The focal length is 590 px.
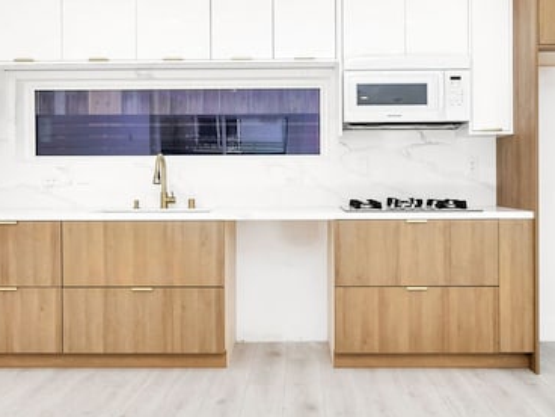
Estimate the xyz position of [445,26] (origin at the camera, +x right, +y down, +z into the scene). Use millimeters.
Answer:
(1021, -1104, 3548)

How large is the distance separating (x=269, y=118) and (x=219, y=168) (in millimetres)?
478

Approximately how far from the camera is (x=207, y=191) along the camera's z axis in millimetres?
4031

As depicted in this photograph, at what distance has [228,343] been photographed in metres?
3.53

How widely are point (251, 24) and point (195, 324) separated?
1802mm

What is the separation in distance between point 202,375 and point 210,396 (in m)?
0.33

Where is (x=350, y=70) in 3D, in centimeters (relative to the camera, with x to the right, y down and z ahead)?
(44, -83, 354)

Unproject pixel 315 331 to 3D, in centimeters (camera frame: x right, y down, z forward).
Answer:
(26, 82, 402)

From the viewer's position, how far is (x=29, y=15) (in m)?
3.61

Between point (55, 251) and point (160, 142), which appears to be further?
point (160, 142)

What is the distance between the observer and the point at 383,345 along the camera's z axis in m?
3.39

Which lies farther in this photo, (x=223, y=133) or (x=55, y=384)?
(x=223, y=133)

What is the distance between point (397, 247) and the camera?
3375 millimetres

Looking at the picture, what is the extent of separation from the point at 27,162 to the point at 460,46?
2927 millimetres

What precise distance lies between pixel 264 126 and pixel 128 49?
3.33 feet

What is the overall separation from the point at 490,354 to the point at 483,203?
1022 millimetres

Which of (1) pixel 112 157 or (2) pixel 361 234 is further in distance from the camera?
(1) pixel 112 157

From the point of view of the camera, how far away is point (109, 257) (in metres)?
3.41

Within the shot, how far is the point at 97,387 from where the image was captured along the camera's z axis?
3.17 meters

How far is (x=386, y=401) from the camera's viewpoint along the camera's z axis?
116 inches

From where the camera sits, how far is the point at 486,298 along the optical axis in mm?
3368
